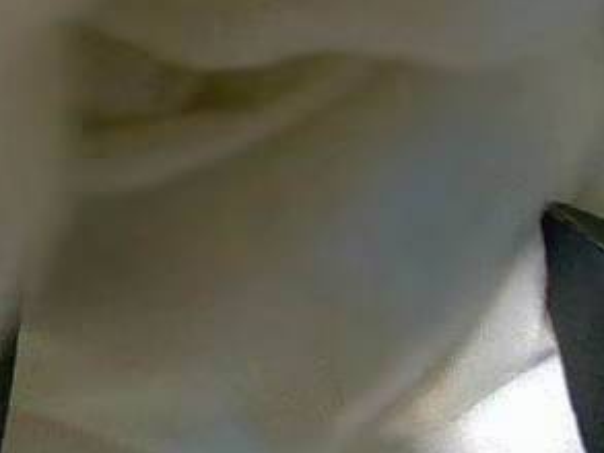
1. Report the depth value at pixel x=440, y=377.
About 11.8 cm
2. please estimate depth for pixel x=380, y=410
About 11.9 cm
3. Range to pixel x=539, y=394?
About 11.5 cm
